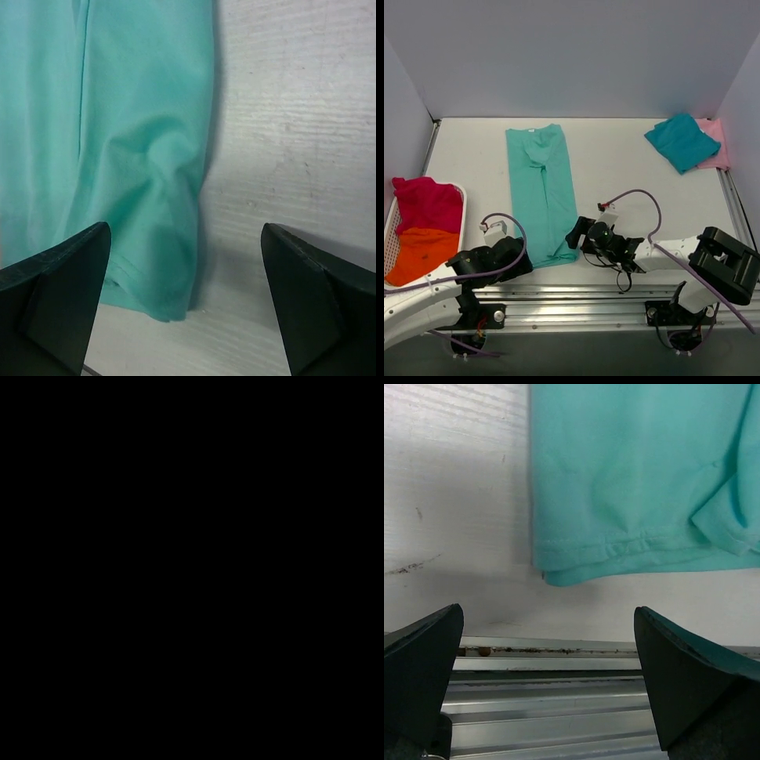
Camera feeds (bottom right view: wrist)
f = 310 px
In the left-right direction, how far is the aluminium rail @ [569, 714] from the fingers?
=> Right 12 millimeters
